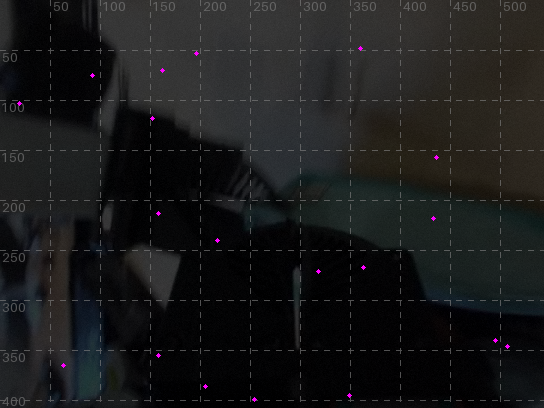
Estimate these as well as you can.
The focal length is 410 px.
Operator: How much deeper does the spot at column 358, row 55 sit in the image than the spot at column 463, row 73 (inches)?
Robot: 2.4in.
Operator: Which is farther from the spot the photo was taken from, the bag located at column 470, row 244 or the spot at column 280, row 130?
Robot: The spot at column 280, row 130.
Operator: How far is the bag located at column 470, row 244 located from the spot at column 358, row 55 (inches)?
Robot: 6.9in.
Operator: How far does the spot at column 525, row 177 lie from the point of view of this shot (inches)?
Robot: 9.8in.
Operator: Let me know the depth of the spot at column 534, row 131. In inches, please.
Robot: 9.5in.
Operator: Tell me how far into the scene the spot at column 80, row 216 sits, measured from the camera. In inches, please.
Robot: 11.1in.
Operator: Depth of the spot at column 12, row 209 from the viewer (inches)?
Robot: 9.8in.
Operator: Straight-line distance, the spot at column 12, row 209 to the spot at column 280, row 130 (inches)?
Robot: 9.6in.
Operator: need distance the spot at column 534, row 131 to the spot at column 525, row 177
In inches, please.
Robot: 1.1in.
